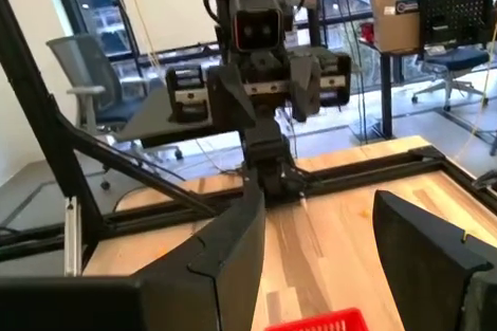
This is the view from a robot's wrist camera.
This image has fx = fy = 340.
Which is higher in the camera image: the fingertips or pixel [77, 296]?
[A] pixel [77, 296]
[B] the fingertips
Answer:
B
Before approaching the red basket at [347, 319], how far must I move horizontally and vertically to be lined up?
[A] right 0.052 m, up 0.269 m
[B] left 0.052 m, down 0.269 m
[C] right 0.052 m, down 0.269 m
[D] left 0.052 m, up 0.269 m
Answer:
C
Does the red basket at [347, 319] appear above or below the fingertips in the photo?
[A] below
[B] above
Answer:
A
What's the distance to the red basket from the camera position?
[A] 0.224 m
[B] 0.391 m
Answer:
B
